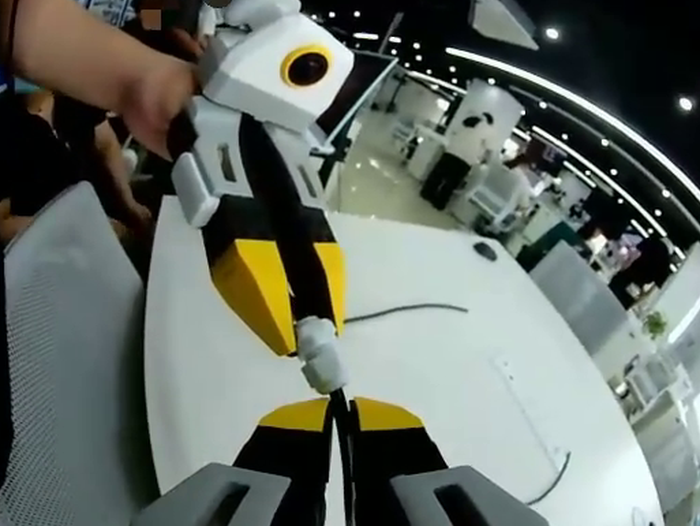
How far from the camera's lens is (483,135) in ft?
10.07

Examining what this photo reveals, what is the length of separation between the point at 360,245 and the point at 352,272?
0.340 ft

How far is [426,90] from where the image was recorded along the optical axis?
484.1cm

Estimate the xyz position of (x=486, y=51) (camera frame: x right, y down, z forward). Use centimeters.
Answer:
(243.4, -361.4, 358.4)

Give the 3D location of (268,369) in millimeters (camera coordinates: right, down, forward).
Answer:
(-96, 128, 319)

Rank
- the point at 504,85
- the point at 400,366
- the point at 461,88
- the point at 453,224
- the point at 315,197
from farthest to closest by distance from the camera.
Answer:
the point at 461,88 → the point at 504,85 → the point at 453,224 → the point at 400,366 → the point at 315,197

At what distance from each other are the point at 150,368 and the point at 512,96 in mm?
6473

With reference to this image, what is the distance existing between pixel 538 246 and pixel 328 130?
98.27 inches

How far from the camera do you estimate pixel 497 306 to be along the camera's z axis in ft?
2.25

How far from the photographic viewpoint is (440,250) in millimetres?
778

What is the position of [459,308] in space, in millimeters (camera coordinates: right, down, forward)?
(240, 99, 599)

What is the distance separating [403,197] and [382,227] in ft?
9.37

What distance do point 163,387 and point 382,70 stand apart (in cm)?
62.6

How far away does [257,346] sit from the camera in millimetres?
336

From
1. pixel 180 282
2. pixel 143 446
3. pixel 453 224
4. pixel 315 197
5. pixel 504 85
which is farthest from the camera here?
pixel 504 85

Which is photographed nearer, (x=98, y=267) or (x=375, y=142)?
(x=98, y=267)

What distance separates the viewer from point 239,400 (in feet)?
0.90

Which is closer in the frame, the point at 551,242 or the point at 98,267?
the point at 98,267

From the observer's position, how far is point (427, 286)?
2.004 ft

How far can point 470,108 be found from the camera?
191.97 inches

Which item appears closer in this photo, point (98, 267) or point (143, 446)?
point (143, 446)

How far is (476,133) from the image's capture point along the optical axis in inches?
121.46

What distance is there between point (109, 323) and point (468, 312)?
649 mm
